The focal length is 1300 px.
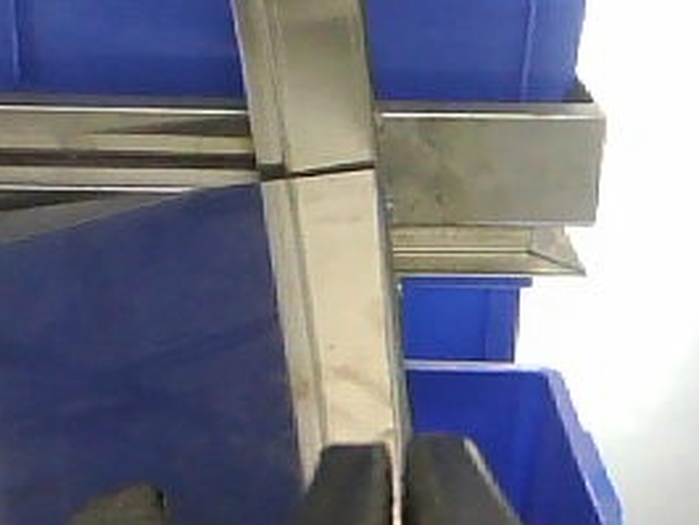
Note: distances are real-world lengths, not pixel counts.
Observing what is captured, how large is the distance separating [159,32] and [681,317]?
1614 mm

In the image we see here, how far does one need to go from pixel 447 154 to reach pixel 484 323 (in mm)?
612

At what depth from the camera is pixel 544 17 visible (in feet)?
2.46

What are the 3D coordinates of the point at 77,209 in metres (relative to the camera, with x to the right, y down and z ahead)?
(-0.136, -0.027, 0.664)

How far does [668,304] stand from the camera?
2.23 metres

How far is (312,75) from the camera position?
0.65 m

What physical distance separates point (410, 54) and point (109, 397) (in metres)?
0.34

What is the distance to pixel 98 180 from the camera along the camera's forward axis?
689 millimetres

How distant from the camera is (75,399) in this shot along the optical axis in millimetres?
492

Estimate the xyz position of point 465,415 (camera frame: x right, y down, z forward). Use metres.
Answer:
(0.116, 0.152, 1.294)

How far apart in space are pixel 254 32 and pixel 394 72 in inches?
5.30

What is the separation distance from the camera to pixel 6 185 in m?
0.68

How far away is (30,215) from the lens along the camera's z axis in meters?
0.66

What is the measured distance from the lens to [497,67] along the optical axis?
75.8 cm

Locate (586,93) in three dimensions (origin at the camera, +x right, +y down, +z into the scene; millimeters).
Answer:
(141, -100, 764)

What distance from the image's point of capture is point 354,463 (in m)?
0.12

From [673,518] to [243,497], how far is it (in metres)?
1.40

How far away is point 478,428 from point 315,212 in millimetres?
713
